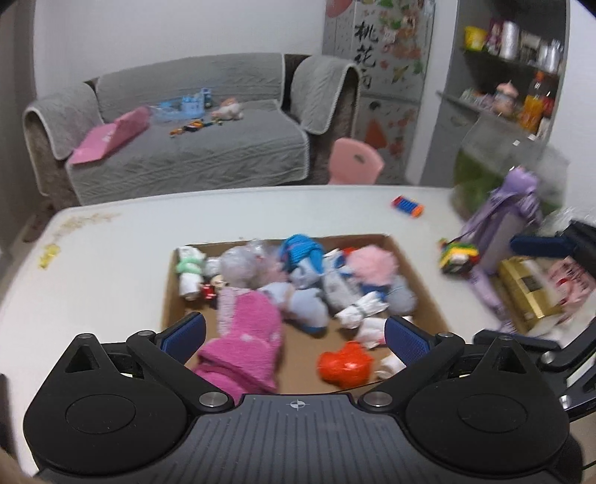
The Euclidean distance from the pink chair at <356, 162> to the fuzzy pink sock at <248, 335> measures 0.846 metres.
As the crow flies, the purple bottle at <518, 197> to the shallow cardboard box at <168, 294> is 0.525 metres.
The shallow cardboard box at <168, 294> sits 0.307 metres from the camera.
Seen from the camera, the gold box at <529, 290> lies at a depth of 0.329 metres.
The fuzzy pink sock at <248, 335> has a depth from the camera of 0.249 metres.
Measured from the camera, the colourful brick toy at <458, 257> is 0.404 metres away.
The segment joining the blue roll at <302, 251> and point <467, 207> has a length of 0.473 metres.
